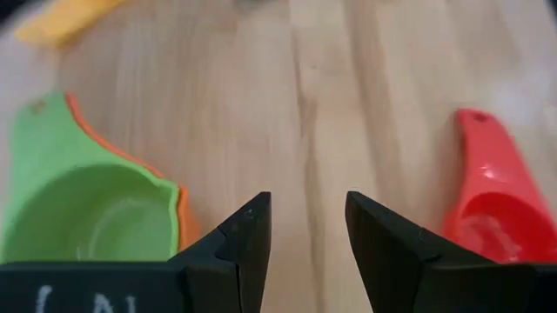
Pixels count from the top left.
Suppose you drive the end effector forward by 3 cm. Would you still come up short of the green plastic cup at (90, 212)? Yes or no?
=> Yes
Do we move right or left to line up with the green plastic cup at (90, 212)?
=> left
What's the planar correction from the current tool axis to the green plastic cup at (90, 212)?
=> Left: 12.6 cm, then down: 3.3 cm
